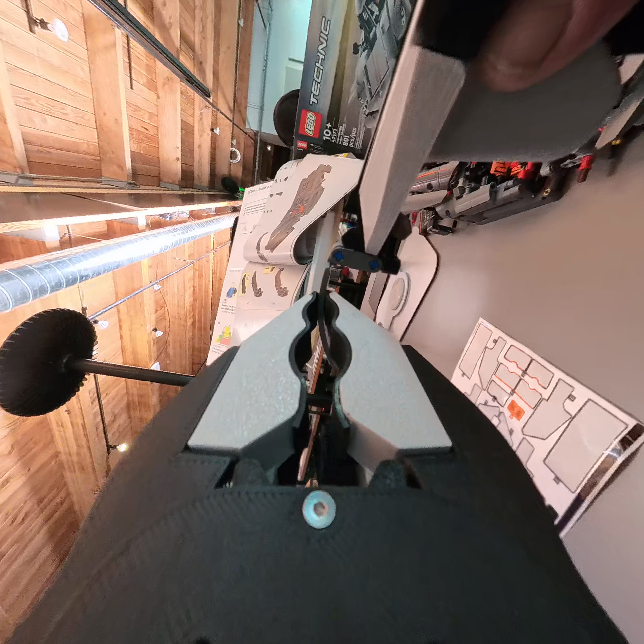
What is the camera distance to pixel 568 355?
7.53 inches

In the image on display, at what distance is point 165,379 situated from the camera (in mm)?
1064

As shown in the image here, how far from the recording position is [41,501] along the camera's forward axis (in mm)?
3020

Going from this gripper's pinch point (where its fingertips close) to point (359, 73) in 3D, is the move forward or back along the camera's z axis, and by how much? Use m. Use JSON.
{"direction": "forward", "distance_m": 0.341}

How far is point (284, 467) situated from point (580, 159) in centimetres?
52.0

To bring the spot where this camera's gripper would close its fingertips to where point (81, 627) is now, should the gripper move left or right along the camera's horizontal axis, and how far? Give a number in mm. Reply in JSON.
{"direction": "left", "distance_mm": 33}

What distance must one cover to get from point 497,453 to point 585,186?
247 mm

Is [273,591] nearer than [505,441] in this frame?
Yes

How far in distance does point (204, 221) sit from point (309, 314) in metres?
4.916

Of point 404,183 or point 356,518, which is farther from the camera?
point 404,183

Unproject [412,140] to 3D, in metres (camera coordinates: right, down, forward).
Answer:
(0.026, -0.052, 0.078)

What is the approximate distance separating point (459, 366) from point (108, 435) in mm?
5274

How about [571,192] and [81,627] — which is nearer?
[81,627]

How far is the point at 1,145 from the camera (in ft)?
6.213

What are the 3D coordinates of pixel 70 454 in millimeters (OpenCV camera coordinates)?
(-2929, 1547, 3152)

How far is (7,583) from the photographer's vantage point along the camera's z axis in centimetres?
277.1

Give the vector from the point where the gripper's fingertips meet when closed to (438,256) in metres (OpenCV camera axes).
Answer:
(0.175, -0.084, 0.255)

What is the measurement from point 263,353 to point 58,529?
526.7 cm

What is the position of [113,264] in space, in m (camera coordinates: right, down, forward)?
(-1.812, -0.501, 2.353)

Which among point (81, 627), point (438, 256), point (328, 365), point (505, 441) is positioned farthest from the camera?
point (328, 365)

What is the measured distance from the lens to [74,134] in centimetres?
264.6

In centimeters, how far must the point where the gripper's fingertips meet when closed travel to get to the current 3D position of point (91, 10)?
428.5

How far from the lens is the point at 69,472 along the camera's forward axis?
326.7 centimetres

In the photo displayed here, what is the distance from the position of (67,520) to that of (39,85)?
4.785 m

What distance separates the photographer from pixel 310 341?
0.351ft

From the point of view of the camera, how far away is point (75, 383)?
1.122 meters

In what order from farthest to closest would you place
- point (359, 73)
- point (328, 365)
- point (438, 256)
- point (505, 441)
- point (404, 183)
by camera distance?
1. point (328, 365)
2. point (359, 73)
3. point (438, 256)
4. point (404, 183)
5. point (505, 441)
